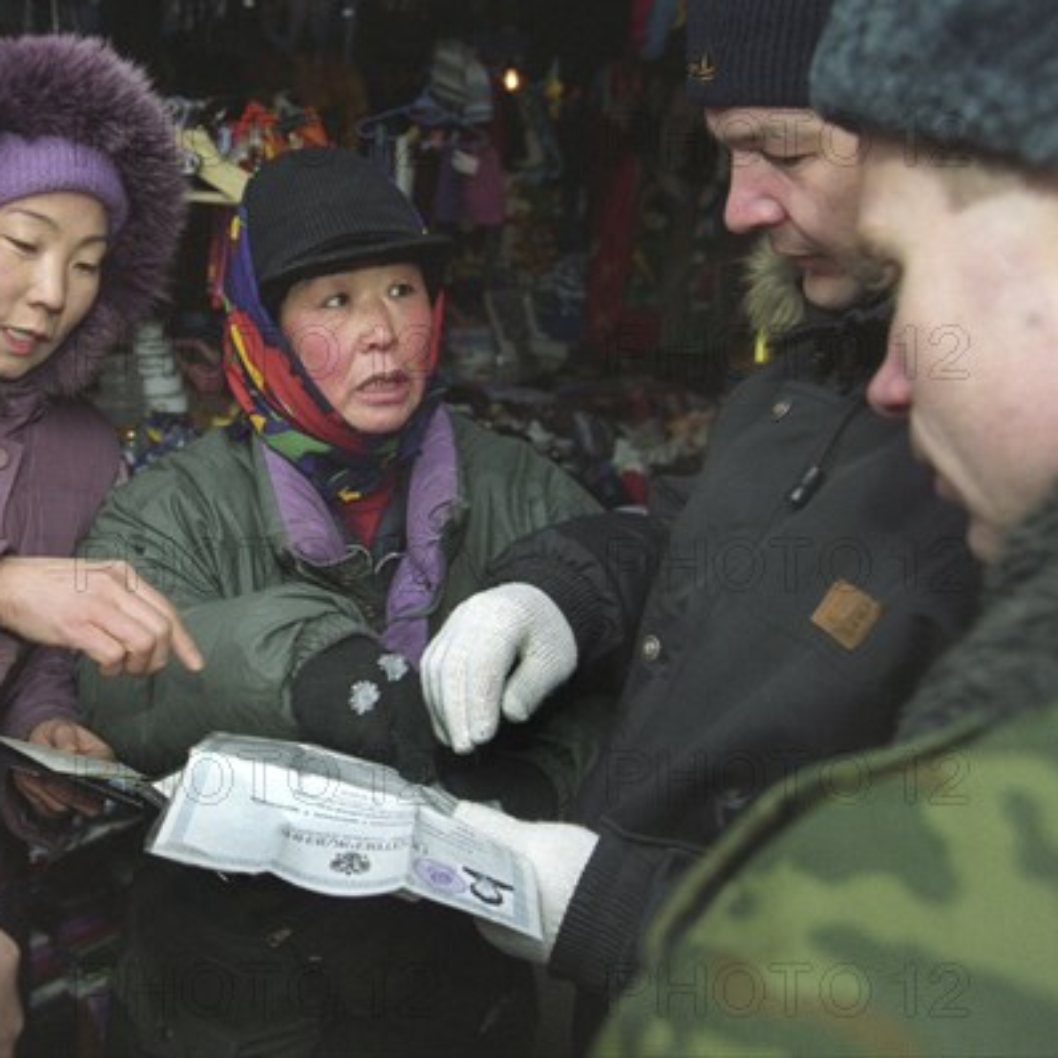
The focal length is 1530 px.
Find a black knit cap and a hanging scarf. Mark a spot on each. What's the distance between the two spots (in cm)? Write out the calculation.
Black knit cap: at (330, 221), depth ≈ 159.7 cm
Hanging scarf: at (304, 400), depth ≈ 158.8 cm
Gap across the image ≈ 18.8 cm
Depth gap = 159.7 - 158.8 = 0.9 cm
Straight-line distance = √(gap across the image² + depth gap²) = √(18.8² + 0.9²) = 18.8 cm
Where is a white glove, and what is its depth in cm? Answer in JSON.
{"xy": [495, 663], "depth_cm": 129.8}
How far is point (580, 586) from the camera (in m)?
1.397
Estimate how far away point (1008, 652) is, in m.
0.830
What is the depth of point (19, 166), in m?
1.525
